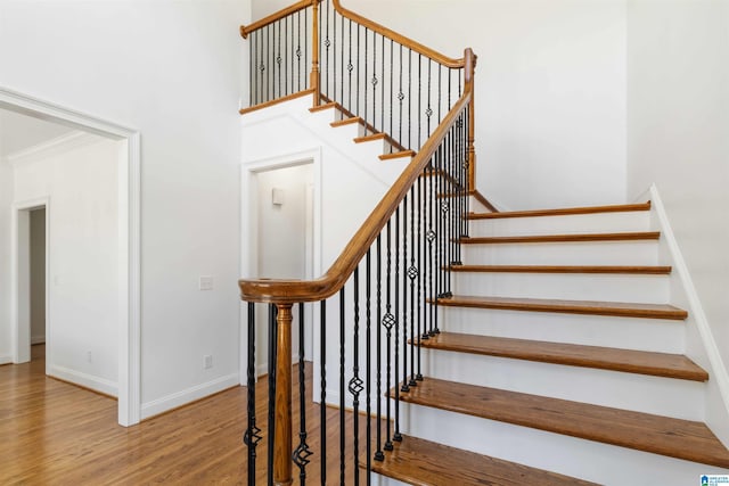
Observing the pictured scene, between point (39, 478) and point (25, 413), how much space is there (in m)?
1.30

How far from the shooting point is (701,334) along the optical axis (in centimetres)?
137

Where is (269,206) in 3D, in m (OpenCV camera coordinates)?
(-1.03, -0.40, 4.09)

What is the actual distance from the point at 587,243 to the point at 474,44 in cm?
280

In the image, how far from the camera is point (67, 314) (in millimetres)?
4031

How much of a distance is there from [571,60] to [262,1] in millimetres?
3925

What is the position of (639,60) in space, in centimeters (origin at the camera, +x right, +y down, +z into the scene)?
(203, -135, 278)

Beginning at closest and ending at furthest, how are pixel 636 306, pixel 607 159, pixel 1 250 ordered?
pixel 636 306 → pixel 607 159 → pixel 1 250

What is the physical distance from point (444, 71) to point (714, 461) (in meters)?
3.89

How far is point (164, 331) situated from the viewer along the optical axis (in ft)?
9.88

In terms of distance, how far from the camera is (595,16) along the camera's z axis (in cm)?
343

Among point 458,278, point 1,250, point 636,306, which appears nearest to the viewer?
point 636,306

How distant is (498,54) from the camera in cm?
387

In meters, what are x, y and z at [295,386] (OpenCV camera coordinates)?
(-0.65, 1.36, 3.57)

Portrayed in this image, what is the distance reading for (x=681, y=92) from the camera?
68.8 inches

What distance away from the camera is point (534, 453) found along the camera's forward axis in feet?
4.39

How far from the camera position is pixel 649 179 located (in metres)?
2.44

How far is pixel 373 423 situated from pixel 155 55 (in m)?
3.34

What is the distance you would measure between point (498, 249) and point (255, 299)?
175 centimetres

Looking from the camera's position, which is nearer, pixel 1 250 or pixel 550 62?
pixel 550 62

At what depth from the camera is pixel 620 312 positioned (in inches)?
62.2

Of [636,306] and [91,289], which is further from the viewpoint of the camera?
[91,289]
